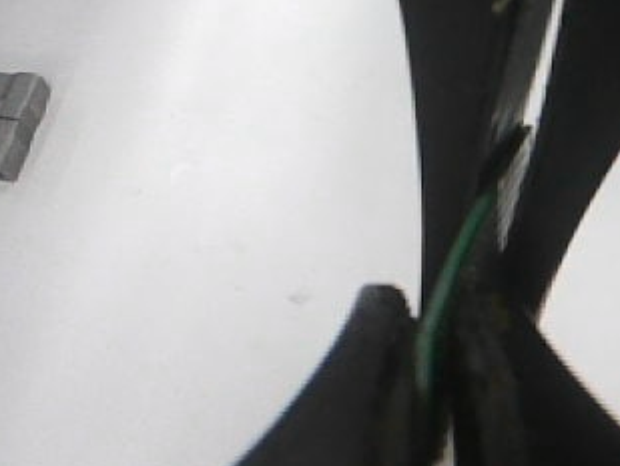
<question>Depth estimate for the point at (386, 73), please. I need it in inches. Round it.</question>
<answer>14 in, roughly.</answer>
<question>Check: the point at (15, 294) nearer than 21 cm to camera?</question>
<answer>No.</answer>
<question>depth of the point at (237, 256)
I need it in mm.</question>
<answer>I'd estimate 328 mm.</answer>
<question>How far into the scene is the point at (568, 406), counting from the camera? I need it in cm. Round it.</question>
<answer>Around 9 cm.</answer>
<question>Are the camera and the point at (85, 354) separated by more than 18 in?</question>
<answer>No.</answer>
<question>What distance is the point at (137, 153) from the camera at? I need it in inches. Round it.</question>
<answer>Estimated at 14 in.</answer>
